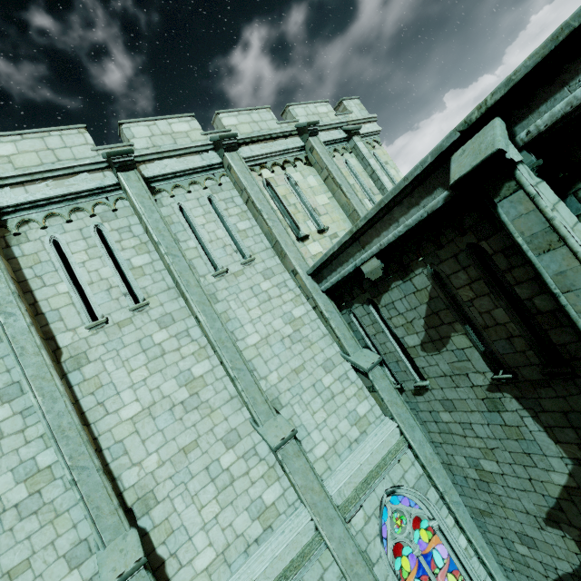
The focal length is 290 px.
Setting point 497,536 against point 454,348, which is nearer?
point 454,348

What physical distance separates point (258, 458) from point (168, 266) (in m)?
5.18

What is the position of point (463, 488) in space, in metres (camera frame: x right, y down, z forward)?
(4.51, 5.18, 7.58)

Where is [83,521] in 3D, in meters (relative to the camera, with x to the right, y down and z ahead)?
(-3.82, 4.27, 5.37)

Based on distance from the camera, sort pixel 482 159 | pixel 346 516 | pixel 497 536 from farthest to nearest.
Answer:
pixel 497 536, pixel 346 516, pixel 482 159

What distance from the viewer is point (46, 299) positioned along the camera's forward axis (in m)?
6.57

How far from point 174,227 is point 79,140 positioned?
3.39 metres

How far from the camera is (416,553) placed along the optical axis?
7.30 meters

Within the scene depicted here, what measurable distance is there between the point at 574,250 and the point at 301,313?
20.1 ft

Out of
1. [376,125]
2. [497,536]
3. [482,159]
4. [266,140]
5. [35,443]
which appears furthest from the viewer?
[376,125]

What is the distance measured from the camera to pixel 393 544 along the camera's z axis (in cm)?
722

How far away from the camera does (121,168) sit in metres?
7.66

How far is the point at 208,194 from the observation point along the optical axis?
9148 mm

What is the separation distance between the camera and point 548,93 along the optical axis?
3551 mm

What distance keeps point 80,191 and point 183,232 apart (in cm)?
265

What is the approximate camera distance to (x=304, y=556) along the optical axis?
607cm

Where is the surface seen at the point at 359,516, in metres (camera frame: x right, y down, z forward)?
(1.63, 5.37, 6.89)

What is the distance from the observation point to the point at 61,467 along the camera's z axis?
5.56 m

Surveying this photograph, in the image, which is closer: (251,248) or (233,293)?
(233,293)

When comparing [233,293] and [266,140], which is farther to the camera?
[266,140]

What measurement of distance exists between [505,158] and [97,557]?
8.87 meters

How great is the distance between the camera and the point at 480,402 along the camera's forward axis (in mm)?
6320

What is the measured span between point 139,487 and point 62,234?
19.9 ft
